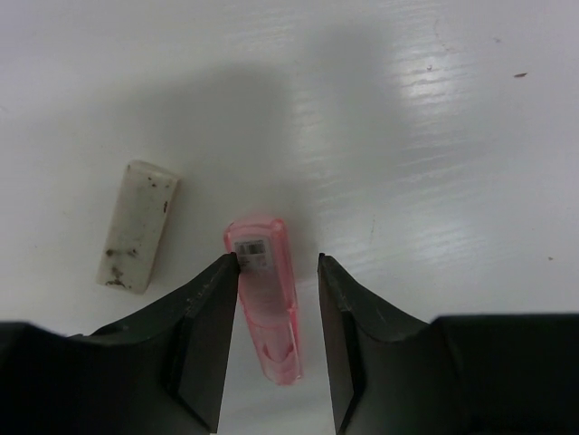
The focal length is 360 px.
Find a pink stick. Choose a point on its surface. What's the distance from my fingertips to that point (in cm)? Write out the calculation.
Where the fingertips would meet: at (276, 262), depth ≈ 14.9 cm
Pink stick: at (264, 309), depth ≈ 15.4 cm
Ahead = object depth - fingertip depth = 15.4 - 14.9 = 0.5 cm
Right of the fingertips ≈ -0.6 cm
Down from the fingertips ≈ 2.1 cm
Total distance = sqrt(ahead^2 + right^2 + down^2) = sqrt(0.5^2 + (-0.6)^2 + 2.1^2) = 2.2 cm
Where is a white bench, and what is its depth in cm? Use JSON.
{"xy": [452, 136], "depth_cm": 15.4}
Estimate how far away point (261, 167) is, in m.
0.150
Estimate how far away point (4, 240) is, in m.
0.149
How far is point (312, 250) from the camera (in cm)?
16.2
